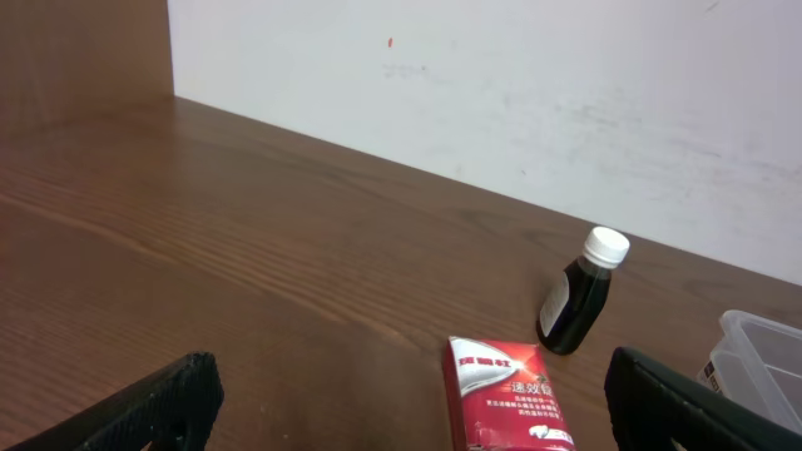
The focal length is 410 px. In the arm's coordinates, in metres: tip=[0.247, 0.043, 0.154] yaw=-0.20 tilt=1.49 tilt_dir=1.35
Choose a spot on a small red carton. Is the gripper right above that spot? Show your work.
Small red carton: at (503, 401)
Going straight down, the gripper lands: below the image
Gap right in the image: about 0.094 m
Gap up in the image: about 0.098 m
Image right, in the arm's axes = (cos(yaw), sin(yaw)) = (cos(-0.20), sin(-0.20)) = (0.980, -0.199)
Image up, in the arm's axes = (-sin(yaw), cos(yaw)) = (0.199, 0.980)
Move = gap right * image right + gap up * image up = 0.094 * (0.980, -0.199) + 0.098 * (0.199, 0.980) = (0.112, 0.077) m
New position = tip + move = (0.247, 0.043) + (0.112, 0.077) = (0.359, 0.120) m
Distance to move = sqrt(0.112^2 + 0.077^2) = 0.136 m
Lined up (within 0.02 m)? 0.136 >= 0.02, so no
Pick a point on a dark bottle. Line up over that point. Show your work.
Dark bottle: at (578, 296)
Going straight down, the gripper lands: below the image
Gap right in the image: about 0.169 m
Gap up in the image: about 0.188 m
Image right, in the arm's axes = (cos(yaw), sin(yaw)) = (cos(-0.20), sin(-0.20)) = (0.980, -0.199)
Image up, in the arm's axes = (-sin(yaw), cos(yaw)) = (0.199, 0.980)
Move = gap right * image right + gap up * image up = 0.169 * (0.980, -0.199) + 0.188 * (0.199, 0.980) = (0.203, 0.151) m
New position = tip + move = (0.247, 0.043) + (0.203, 0.151) = (0.450, 0.194) m
Distance to move = sqrt(0.203^2 + 0.151^2) = 0.253 m
Already lined up (within 0.02 m)? 0.253 >= 0.02, so no
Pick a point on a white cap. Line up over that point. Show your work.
White cap: at (605, 243)
Going straight down, the gripper lands: below the image
Gap right in the image: about 0.171 m
Gap up in the image: about 0.194 m
Image right, in the arm's axes = (cos(yaw), sin(yaw)) = (cos(-0.20), sin(-0.20)) = (0.980, -0.199)
Image up, in the arm's axes = (-sin(yaw), cos(yaw)) = (0.199, 0.980)
Move = gap right * image right + gap up * image up = 0.171 * (0.980, -0.199) + 0.194 * (0.199, 0.980) = (0.206, 0.156) m
New position = tip + move = (0.247, 0.043) + (0.206, 0.156) = (0.453, 0.199) m
Distance to move = sqrt(0.206^2 + 0.156^2) = 0.258 m
Already lined up (within 0.02 m)? 0.258 >= 0.02, so no
